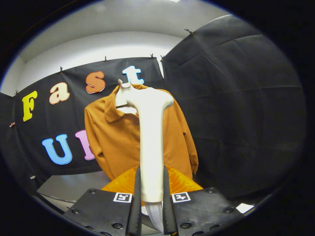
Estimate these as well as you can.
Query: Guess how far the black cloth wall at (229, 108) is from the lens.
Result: around 58.3 centimetres
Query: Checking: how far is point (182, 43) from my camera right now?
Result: around 81.7 centimetres
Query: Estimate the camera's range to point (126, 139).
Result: around 39.6 centimetres
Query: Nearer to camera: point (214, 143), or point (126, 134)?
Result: point (126, 134)
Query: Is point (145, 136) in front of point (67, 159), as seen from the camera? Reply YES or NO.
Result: YES
